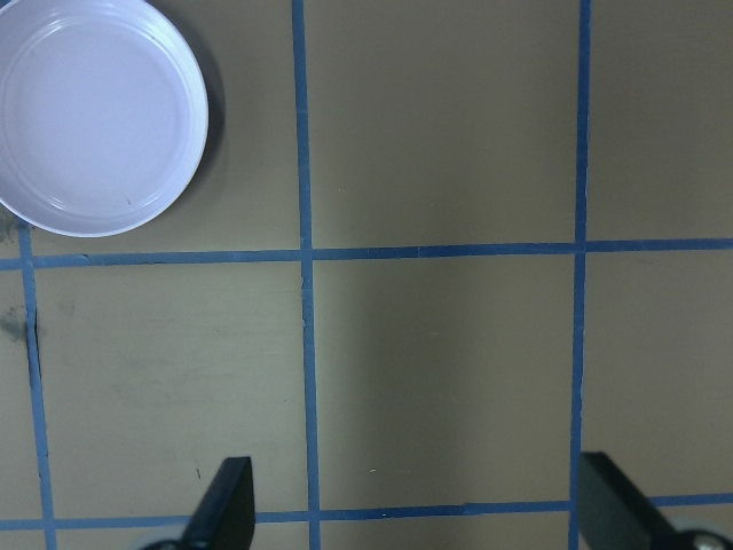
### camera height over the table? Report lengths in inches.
About 18.2 inches.

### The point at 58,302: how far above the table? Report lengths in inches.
About 0.0 inches.

